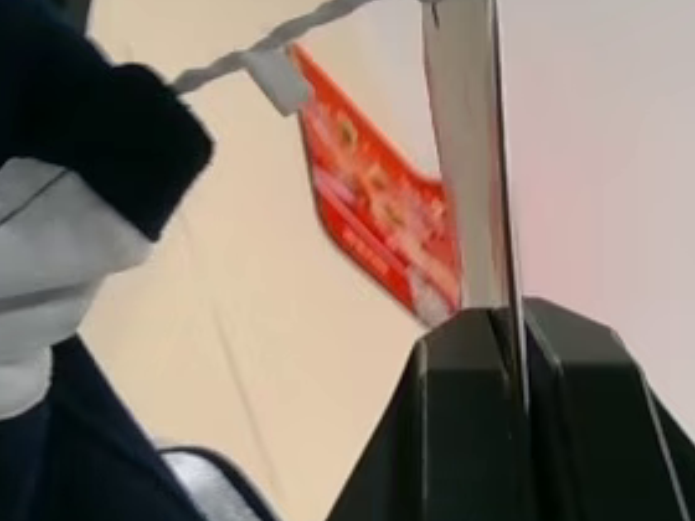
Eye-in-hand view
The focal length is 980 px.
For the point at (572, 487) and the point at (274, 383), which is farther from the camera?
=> Depth comparison of the point at (572, 487) and the point at (274, 383): the farther is the point at (274, 383).
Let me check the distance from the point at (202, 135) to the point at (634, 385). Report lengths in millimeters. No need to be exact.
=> Straight-line distance, the point at (202, 135) to the point at (634, 385): 117 millimetres.
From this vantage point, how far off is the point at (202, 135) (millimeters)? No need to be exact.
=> The range from the camera to the point at (202, 135) is 175 millimetres.
